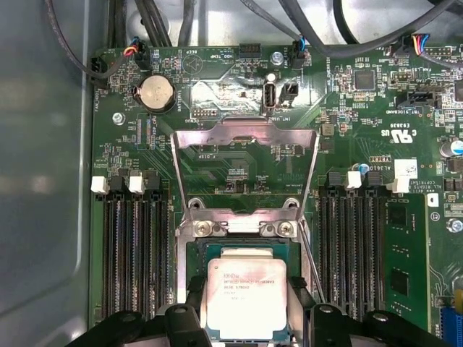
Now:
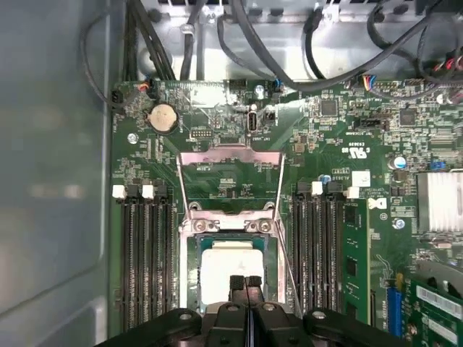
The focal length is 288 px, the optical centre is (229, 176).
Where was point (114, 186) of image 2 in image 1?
[93, 178]
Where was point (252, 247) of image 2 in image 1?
[272, 256]
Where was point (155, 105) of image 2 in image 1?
[147, 76]
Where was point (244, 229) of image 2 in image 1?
[259, 232]
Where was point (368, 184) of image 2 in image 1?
[415, 176]
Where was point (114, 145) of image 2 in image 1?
[96, 128]
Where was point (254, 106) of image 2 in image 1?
[272, 76]
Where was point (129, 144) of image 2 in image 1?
[115, 126]
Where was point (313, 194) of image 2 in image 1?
[349, 187]
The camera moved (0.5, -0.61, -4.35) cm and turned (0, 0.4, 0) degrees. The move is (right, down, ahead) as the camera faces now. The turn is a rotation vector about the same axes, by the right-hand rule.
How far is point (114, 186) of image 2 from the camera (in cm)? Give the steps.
Same point in image 1: (93, 178)
Lens distortion: small
With the camera's turn undone = (93, 178) rotated by (0, -0.4, 0) degrees = (91, 178)
Shift in x = 91 - 114 = -23 px
Pixels from centre = 91 - 229 = -138 px
Depth = (focal length * move right - pixels from centre * move ahead) / shift = (288 * 0.5 - (-138) * (-4.35)) / (-23) = (144 - 600.3) / (-23) = -456.3 / (-23) = 19.8 cm
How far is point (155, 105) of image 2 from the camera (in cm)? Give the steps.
Same point in image 1: (147, 76)
Lens distortion: small
With the camera's turn undone = (147, 76) rotated by (0, -0.4, 0) degrees = (145, 76)
Shift in y = 76 - 105 = -29 px
Pixels from centre = 76 - 176 = -100 px
Depth = (focal length * move down - pixels from centre * move ahead) / shift = (288 * (-0.61) - (-100) * (-4.35)) / (-29) = (-175.68 - 435) / (-29) = -610.68 / (-29) = 21.1 cm
